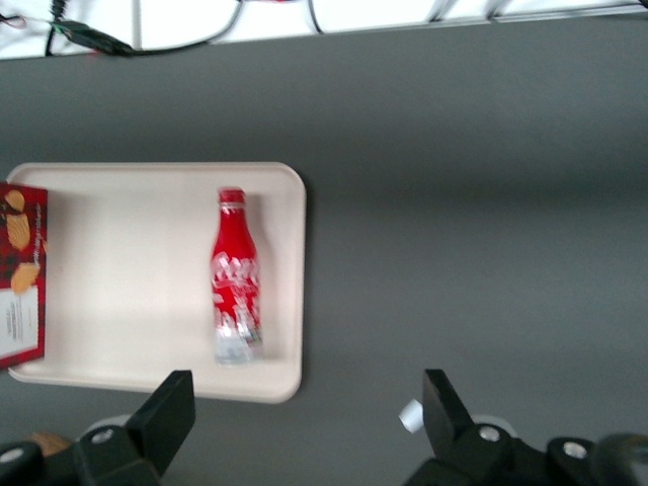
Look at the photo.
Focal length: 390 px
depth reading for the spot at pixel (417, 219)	17.3 inches
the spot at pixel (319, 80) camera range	18.1 inches
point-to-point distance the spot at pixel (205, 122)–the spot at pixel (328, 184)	6.7 inches
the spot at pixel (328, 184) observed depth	17.9 inches
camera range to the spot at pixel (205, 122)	18.6 inches
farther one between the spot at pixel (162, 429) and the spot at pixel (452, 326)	The spot at pixel (452, 326)
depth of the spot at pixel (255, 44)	18.5 inches
